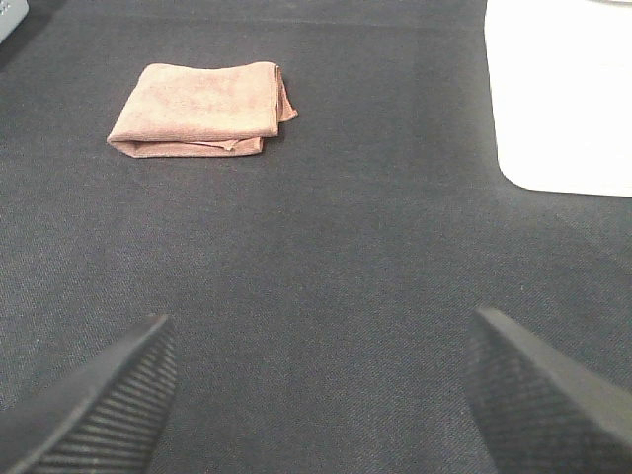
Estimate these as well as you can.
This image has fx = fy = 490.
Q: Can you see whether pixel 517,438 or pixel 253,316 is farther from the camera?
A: Pixel 253,316.
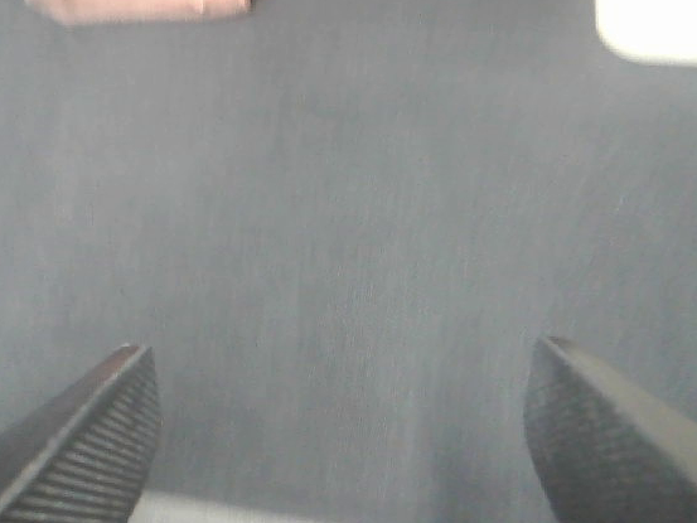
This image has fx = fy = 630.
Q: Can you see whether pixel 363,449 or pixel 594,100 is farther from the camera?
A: Pixel 594,100.
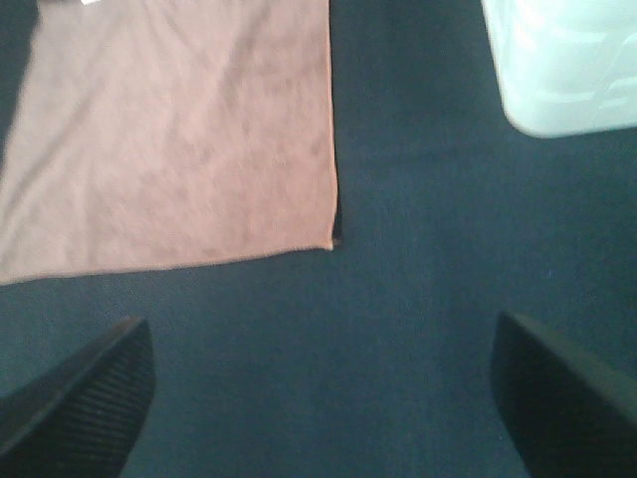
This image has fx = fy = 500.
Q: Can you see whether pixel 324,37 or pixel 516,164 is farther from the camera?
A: Pixel 324,37.
